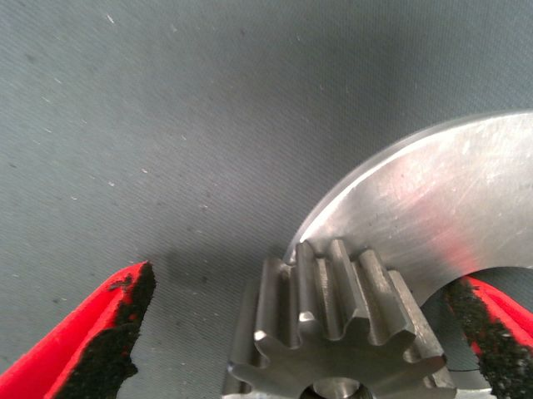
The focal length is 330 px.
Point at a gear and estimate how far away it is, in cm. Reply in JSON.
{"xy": [334, 327], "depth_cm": 6.7}
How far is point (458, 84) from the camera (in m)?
0.083
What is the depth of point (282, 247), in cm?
10.2
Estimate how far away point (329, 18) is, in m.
0.079
